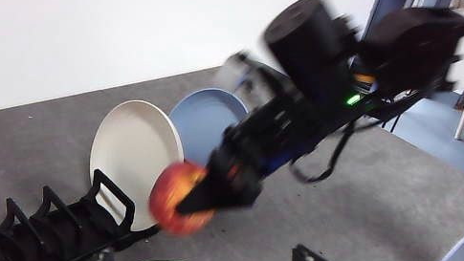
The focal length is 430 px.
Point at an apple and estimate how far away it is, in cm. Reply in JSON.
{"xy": [179, 178], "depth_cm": 45.2}
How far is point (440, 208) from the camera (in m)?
0.864
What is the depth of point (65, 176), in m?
0.779
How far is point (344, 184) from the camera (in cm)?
88.1
